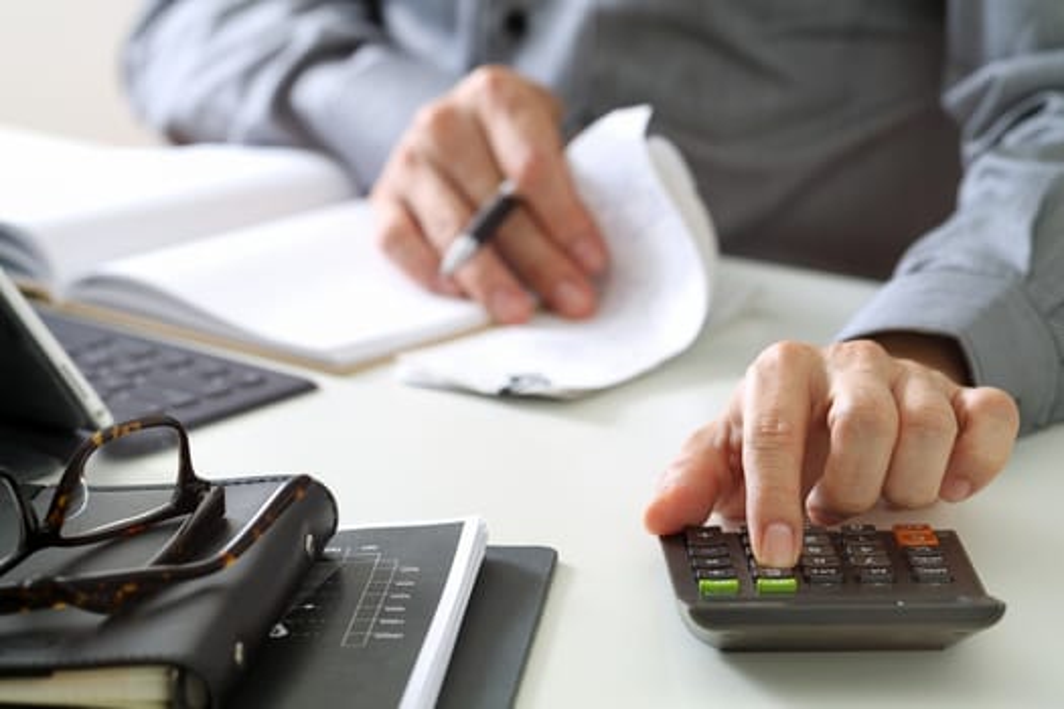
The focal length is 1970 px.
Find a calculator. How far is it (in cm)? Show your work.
Position in the image: (831, 590)
Endpoints: (673, 586), (1002, 602)
Span in pixels = sqrt((1002 - 673)^2 + (602 - 586)^2) = 329 px
Actual span ≈ 9.8 cm
Distance = focal length * actual span / span in pixels = 1970 * 9.8 / 329 = 58.7 cm
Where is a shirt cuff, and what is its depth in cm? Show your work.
Position in the image: (975, 329)
Endpoints: (884, 286), (1058, 375)
Span in pixels = sqrt((1058 - 884)^2 + (375 - 286)^2) = 195 px
Actual span ≈ 7.4 cm
Distance = focal length * actual span / span in pixels = 1970 * 7.4 / 195 = 74.8 cm
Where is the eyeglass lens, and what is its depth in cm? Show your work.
Position in the image: (120, 473)
Endpoints: (61, 529), (177, 438)
Span in pixels = sqrt((177 - 61)^2 + (529 - 438)^2) = 147 px
Actual span ≈ 5.2 cm
Distance = focal length * actual span / span in pixels = 1970 * 5.2 / 147 = 69.7 cm
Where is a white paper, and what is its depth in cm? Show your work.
Position in the image: (629, 292)
Endpoints: (507, 394), (690, 175)
Span in pixels = sqrt((690 - 507)^2 + (394 - 175)^2) = 285 px
Actual span ≈ 12.3 cm
Distance = focal length * actual span / span in pixels = 1970 * 12.3 / 285 = 85.0 cm
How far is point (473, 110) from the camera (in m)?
0.93
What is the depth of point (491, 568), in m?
0.63
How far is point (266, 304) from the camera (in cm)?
85.4
